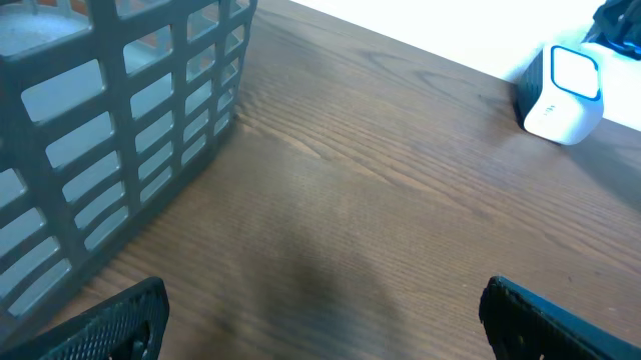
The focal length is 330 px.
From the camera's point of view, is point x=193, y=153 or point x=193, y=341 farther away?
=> point x=193, y=153
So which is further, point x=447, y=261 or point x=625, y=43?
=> point x=625, y=43
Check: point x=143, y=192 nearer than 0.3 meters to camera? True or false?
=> true
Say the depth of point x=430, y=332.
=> 0.233 meters
